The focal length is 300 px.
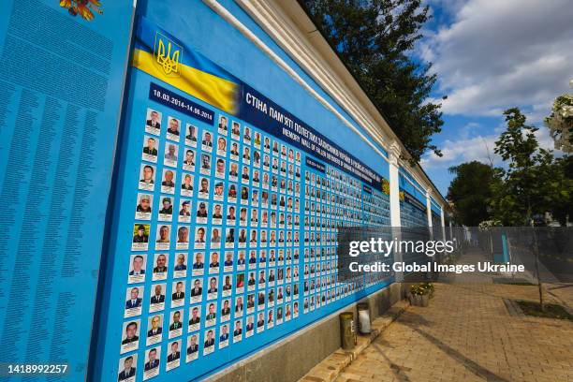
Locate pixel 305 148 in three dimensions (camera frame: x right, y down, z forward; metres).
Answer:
(0.31, -0.70, 4.88)

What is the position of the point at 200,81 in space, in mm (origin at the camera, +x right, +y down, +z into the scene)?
(-839, -1069, 2912)

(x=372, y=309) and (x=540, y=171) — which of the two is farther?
(x=540, y=171)

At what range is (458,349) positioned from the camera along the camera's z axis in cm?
565

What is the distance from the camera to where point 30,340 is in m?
1.61

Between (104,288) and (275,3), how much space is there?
4.07 metres

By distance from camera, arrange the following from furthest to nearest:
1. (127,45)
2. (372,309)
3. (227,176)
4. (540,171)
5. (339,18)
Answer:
(339,18) → (540,171) → (372,309) → (227,176) → (127,45)

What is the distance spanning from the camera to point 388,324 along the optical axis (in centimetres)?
721

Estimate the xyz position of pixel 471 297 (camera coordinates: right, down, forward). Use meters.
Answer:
(7.05, 4.05, 11.33)

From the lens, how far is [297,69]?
4.98 m

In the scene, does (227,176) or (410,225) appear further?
(410,225)

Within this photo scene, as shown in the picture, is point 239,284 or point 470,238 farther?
point 470,238

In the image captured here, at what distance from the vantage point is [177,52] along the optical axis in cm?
268

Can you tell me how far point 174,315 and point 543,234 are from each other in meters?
15.5

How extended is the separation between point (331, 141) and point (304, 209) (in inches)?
74.0

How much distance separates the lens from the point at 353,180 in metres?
6.75

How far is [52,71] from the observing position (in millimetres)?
1774

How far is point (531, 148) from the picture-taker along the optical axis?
32.1ft

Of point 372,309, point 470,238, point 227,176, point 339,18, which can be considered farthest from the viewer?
point 470,238

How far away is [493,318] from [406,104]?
8.17 m

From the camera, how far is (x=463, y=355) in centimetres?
536

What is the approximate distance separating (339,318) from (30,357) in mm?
4723

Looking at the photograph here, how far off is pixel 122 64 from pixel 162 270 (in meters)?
1.60
